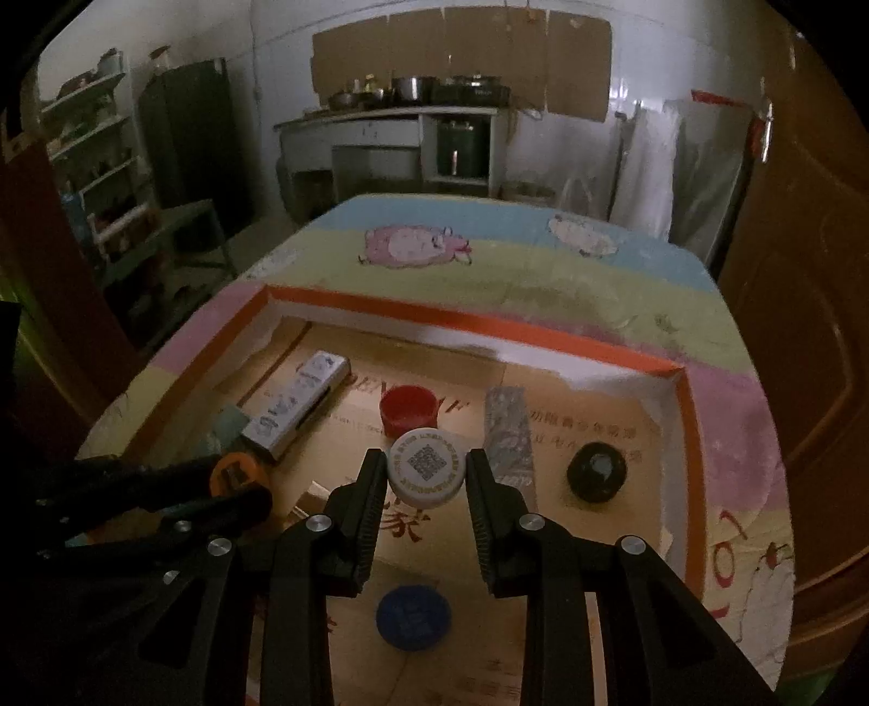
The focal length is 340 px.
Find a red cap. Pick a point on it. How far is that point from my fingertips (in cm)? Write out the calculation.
Where the fingertips would meet: pixel (431, 464), depth ~ 12.9 cm
Red cap: pixel (408, 408), depth ~ 17.3 cm
Ahead = object depth - fingertip depth = 17.3 - 12.9 = 4.4 cm
Right of the fingertips ~ -1.1 cm
Down from the fingertips ~ -1.8 cm
Straight-line distance = sqrt(ahead**2 + right**2 + down**2) = sqrt(4.4**2 + (-1.1)**2 + (-1.8)**2) = 4.9 cm
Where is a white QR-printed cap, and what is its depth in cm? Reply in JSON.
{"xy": [427, 464], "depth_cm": 11.8}
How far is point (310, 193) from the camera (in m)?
1.680
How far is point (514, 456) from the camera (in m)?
0.139
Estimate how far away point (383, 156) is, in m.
1.585
